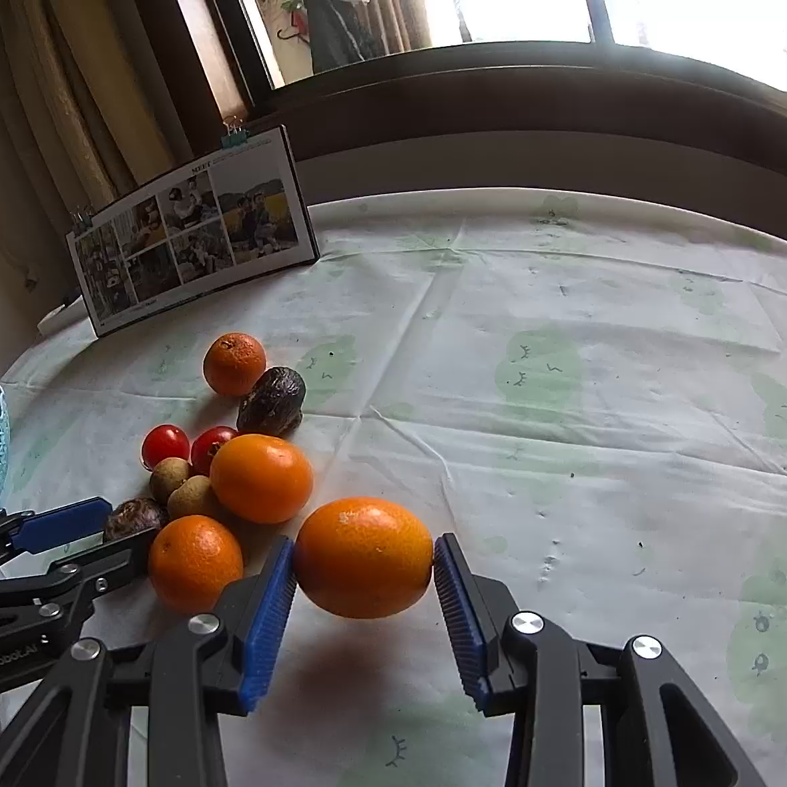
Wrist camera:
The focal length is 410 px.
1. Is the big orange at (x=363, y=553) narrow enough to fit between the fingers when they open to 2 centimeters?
no
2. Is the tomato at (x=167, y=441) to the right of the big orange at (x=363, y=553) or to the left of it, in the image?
left
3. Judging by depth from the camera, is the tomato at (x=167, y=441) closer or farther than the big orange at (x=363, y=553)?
farther
